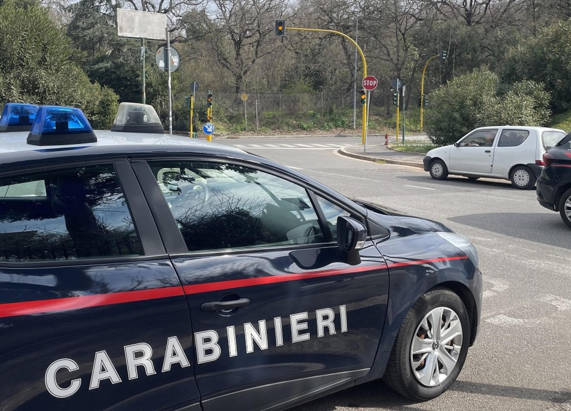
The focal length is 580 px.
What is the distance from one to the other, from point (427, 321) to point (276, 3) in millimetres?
46439

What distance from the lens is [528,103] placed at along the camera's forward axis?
2183cm

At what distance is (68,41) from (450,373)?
792 inches

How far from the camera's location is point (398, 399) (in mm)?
3539

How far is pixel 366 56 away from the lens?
169 feet

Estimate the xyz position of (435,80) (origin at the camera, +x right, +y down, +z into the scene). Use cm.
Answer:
(1332, -1108, 5141)

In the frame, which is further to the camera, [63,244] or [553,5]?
[553,5]

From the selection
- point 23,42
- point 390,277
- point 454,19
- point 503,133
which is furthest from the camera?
point 454,19

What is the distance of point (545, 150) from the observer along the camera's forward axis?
14.3 meters

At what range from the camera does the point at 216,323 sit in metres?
2.55

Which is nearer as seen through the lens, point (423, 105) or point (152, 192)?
point (152, 192)

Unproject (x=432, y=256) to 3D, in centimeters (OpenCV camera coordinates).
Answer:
(88, 30, 343)

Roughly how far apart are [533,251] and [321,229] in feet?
17.2

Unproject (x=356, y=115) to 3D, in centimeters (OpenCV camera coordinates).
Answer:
(621, -791, 5059)

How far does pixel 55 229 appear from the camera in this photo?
240 cm

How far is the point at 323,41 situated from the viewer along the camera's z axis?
168 feet

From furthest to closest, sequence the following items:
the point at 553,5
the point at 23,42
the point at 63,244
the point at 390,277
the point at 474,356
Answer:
the point at 553,5 > the point at 23,42 > the point at 474,356 > the point at 390,277 > the point at 63,244

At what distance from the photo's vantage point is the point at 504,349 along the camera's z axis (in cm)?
434

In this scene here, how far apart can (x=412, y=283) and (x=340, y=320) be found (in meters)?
0.53

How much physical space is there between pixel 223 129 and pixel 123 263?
147 ft

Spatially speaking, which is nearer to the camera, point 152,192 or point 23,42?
point 152,192

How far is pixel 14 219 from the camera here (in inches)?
92.2

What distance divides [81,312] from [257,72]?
49.6 m
